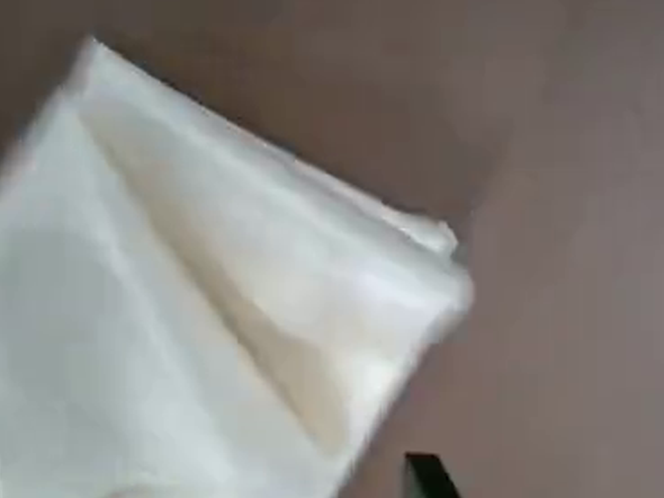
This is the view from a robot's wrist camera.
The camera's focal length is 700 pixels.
100mm — is the tablecloth @ <148, 355> closer than that to the camera?
1. No
2. Yes
1
Camera distance of the point at <260, 135>?
1. 1146mm
2. 458mm
3. 290mm
4. 724mm
3
How far does the camera sit from the point at <391, 169>?
1. 155mm
2. 307mm
2
Depth of the point at <94, 435> from the viewer?
1. 214mm
2. 314mm
2
